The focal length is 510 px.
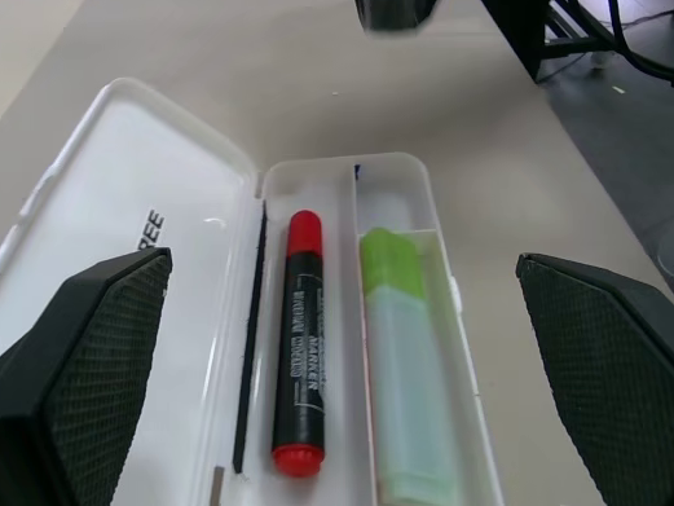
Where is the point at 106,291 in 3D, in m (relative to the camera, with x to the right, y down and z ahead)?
(-0.033, 0.006, 0.072)

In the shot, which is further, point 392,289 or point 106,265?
point 392,289

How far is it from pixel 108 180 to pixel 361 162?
0.459ft

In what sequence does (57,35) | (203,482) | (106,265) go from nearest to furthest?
(106,265) < (203,482) < (57,35)

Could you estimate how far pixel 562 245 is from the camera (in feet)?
0.76

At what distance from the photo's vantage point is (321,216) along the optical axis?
258 millimetres

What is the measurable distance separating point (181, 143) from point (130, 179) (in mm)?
40

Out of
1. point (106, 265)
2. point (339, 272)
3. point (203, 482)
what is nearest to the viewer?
point (106, 265)

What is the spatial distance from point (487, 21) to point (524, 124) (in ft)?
0.57

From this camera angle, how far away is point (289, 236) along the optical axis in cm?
24.1

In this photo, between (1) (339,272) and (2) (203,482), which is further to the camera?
(1) (339,272)

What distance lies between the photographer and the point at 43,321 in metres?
0.07

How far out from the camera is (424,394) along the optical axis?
18.2 cm

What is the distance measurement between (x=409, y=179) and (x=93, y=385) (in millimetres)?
220

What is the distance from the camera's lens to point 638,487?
69 millimetres

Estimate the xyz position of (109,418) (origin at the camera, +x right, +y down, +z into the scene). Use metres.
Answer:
(-0.032, 0.023, 0.070)

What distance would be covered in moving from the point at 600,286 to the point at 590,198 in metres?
0.20

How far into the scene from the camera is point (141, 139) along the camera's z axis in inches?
7.99

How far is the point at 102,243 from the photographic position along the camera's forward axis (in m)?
0.17

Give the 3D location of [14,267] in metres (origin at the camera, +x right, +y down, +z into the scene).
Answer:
(-0.093, 0.004, 0.142)

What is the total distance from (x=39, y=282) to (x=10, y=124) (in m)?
0.32

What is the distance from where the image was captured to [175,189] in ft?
0.68

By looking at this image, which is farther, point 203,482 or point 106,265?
point 203,482
